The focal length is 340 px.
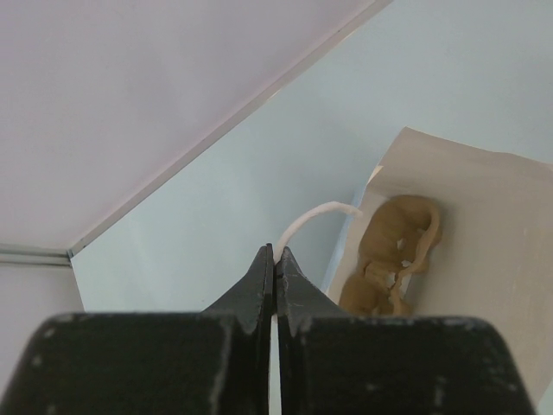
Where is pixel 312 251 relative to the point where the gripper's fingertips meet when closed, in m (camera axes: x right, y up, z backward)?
(0.054, -0.048, -0.360)

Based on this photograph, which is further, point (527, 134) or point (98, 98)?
point (98, 98)

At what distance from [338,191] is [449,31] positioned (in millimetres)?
292

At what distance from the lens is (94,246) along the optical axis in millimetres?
687

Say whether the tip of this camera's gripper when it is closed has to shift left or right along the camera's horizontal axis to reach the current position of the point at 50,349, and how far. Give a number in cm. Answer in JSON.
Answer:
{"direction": "left", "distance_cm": 2.0}

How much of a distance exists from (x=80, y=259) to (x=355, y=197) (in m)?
0.572

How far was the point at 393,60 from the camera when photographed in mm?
524

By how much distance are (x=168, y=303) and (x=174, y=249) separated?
95 mm

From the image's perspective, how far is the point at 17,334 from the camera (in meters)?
0.572

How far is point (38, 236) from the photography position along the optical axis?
642mm

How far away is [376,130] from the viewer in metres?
0.511

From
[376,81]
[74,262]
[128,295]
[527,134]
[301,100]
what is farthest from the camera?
[74,262]

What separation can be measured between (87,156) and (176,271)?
24.0cm

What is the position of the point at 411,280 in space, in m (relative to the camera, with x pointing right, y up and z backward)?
(0.113, -0.061, -0.282)

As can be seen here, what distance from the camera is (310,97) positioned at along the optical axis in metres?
0.566

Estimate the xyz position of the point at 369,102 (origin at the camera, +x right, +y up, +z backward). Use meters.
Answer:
(0.143, 0.164, -0.525)

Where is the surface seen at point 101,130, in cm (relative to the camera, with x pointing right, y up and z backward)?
(-27.0, 11.7, -51.5)

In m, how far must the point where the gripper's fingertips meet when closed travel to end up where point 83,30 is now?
0.397

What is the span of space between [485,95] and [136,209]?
62.0cm

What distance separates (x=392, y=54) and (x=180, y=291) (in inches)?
20.62

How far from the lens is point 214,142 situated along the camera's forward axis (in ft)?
2.050

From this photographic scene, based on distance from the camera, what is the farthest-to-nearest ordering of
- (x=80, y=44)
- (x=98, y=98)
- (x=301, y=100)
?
(x=301, y=100) > (x=98, y=98) > (x=80, y=44)

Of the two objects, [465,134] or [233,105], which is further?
[233,105]

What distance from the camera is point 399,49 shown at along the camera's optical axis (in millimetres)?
524

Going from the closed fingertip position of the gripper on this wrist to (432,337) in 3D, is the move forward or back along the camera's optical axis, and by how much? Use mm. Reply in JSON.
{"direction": "back", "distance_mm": 117}

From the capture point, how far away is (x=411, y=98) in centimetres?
50.0

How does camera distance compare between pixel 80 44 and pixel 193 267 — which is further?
pixel 193 267
